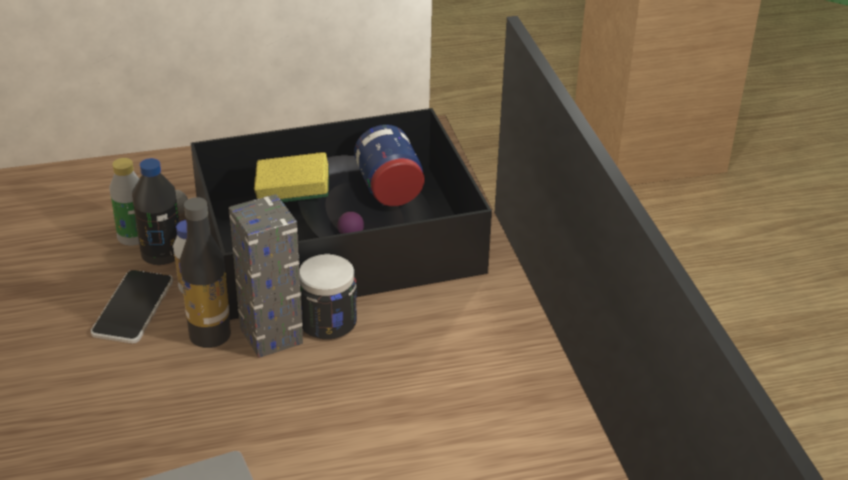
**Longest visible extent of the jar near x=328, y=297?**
0.4 ft.

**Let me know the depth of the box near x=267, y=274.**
5.7 ft.

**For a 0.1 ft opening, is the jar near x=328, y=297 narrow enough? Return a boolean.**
False

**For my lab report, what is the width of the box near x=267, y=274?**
0.3 ft.

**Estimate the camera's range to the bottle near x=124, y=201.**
6.4 ft.

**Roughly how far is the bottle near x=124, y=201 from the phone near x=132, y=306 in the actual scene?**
0.6 ft.

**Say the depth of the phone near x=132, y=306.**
6.2 ft.

